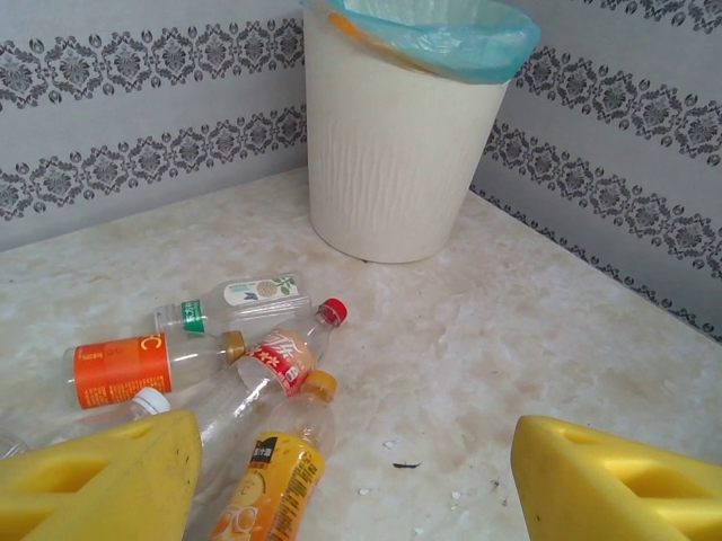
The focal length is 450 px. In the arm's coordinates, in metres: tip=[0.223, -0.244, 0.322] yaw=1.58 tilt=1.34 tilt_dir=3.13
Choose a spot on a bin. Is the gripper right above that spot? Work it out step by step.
Bin: pixel (389, 169)
Spot straight below the gripper: below the image
Offset right in the image: about 0.053 m
Offset up in the image: about 0.419 m
Image right, in the arm's axes = (cos(yaw), sin(yaw)) = (cos(1.58), sin(1.58)) = (-0.009, 1.000)
Image up, in the arm's axes = (-sin(yaw), cos(yaw)) = (-1.000, -0.009)
Move = offset right * image right + offset up * image up = 0.053 * (-0.009, 1.000) + 0.419 * (-1.000, -0.009) = (-0.419, 0.049) m
Goal = tip + move = (0.223, -0.244) + (-0.419, 0.049) = (-0.196, -0.195) m
Length of the move = sqrt((-0.419)^2 + 0.049^2) = 0.422 m
Lined up (within 0.02 m)? 0.422 >= 0.02, so no
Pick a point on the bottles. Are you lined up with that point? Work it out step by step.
Bottles: pixel (225, 362)
Spot straight below the gripper: below the image
Offset right in the image: about -0.100 m
Offset up in the image: about 0.234 m
Image right, in the arm's axes = (cos(yaw), sin(yaw)) = (cos(1.58), sin(1.58)) = (-0.009, 1.000)
Image up, in the arm's axes = (-sin(yaw), cos(yaw)) = (-1.000, -0.009)
Move = offset right * image right + offset up * image up = -0.100 * (-0.009, 1.000) + 0.234 * (-1.000, -0.009) = (-0.233, -0.102) m
Goal = tip + move = (0.223, -0.244) + (-0.233, -0.102) = (-0.010, -0.346) m
Length of the move = sqrt((-0.233)^2 + (-0.102)^2) = 0.254 m
Lined up (within 0.02 m)? 0.254 >= 0.02, so no
